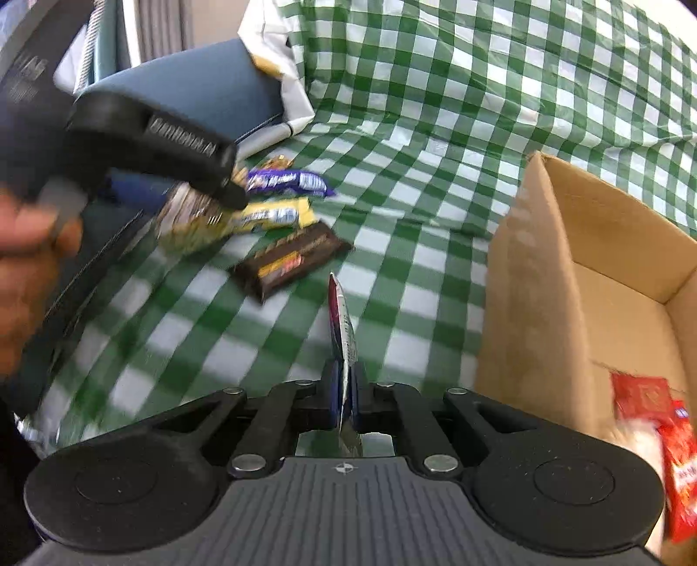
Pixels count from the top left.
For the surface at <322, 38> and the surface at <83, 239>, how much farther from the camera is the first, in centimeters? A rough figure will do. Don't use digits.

nineteen centimetres

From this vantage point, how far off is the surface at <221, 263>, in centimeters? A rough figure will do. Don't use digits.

twenty-nine centimetres

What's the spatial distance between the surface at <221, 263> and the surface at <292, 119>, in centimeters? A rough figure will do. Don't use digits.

twenty-five centimetres

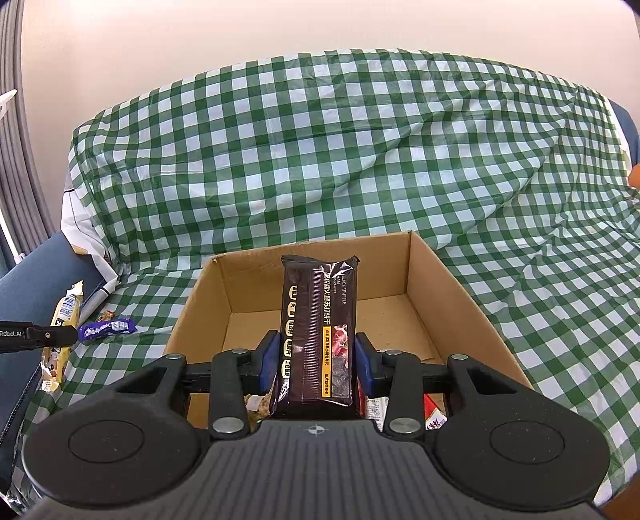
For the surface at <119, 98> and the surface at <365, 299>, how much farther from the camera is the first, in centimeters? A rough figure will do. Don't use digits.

nineteen centimetres

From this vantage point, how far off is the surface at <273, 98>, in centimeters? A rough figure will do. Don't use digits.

fifty-six centimetres

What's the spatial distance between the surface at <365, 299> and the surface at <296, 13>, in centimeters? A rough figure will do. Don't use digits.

seventy-three centimetres

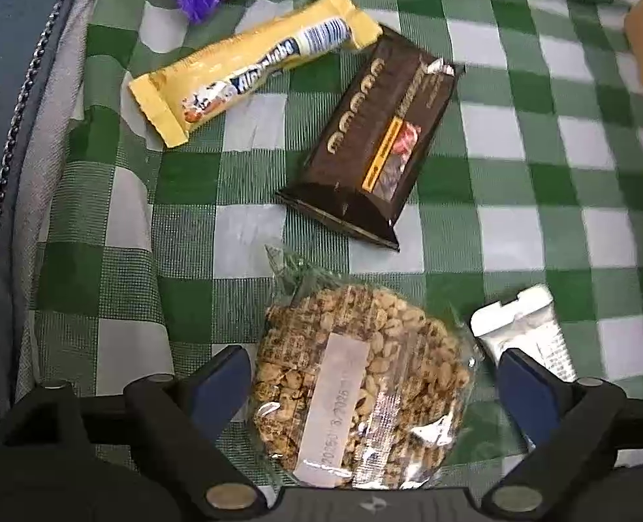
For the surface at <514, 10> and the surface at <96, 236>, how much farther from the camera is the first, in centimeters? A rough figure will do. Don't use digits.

eight centimetres

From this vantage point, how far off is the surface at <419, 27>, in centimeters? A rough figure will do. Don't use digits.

twenty-four centimetres

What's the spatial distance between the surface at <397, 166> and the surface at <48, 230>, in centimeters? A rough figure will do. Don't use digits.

fifteen centimetres

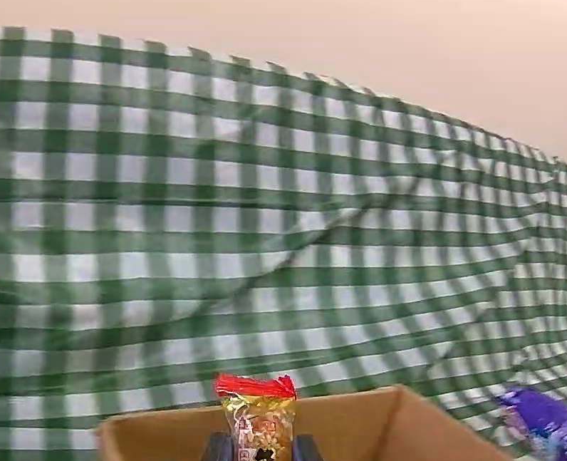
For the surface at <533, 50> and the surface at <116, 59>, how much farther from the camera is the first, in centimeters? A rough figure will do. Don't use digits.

sixty-one centimetres

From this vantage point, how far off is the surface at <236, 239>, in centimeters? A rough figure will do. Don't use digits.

sixty-seven centimetres

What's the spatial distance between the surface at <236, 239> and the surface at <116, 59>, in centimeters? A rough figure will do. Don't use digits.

twenty-seven centimetres

